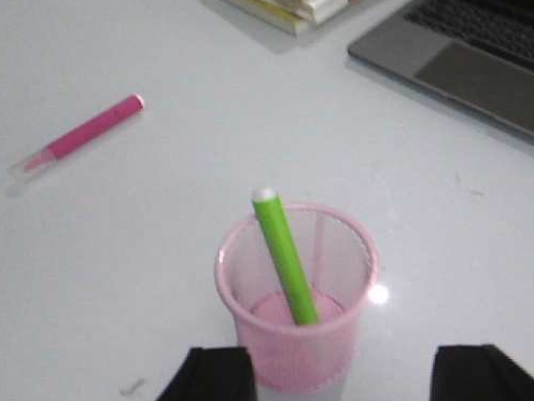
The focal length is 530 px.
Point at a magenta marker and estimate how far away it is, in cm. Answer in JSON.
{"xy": [38, 163], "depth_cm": 45.0}
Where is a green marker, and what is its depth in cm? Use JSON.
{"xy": [267, 206], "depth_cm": 28.9}
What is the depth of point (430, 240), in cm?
42.3
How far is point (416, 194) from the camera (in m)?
0.453
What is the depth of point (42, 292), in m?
0.383
